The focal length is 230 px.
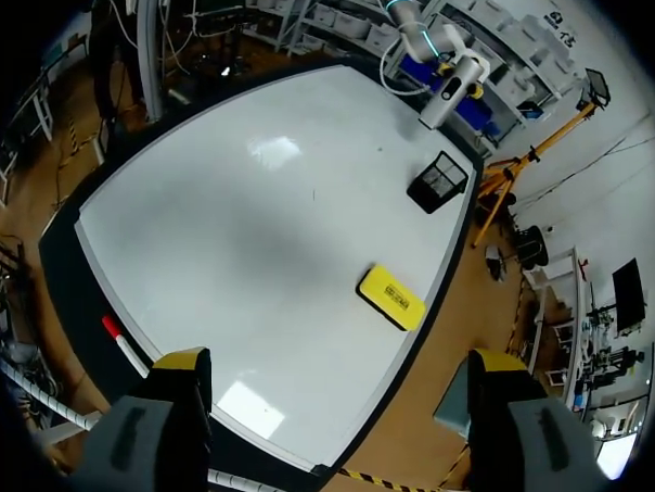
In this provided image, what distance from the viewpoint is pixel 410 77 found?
142.4 cm

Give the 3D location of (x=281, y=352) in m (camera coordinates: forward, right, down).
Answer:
(0.266, -0.060, 0.135)

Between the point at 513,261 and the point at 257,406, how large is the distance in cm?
257.8

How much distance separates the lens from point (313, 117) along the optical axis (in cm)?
44.9

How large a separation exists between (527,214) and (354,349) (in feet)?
9.31

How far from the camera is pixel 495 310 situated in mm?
1479

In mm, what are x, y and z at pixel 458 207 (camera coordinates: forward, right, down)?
(491, 319, -96)

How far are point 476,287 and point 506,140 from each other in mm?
1456

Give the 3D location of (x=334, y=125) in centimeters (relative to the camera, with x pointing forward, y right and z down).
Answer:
(45.8, 1.3, -26.7)

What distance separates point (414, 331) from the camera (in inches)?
13.11

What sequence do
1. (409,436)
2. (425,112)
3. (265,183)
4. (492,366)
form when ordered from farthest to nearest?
(409,436)
(425,112)
(265,183)
(492,366)

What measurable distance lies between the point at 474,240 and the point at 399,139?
1589 millimetres

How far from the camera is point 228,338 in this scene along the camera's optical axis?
9.93 inches

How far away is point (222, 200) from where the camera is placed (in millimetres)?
318

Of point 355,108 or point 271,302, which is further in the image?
point 355,108

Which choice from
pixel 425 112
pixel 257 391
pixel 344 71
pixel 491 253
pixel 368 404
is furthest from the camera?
pixel 491 253

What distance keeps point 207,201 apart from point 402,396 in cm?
130.7

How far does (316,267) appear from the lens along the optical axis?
0.33 m

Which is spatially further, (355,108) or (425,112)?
(355,108)

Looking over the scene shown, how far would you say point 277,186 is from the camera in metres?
0.35

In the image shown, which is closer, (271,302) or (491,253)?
(271,302)

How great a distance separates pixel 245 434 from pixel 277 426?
46 mm

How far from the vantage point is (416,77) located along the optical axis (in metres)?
1.38
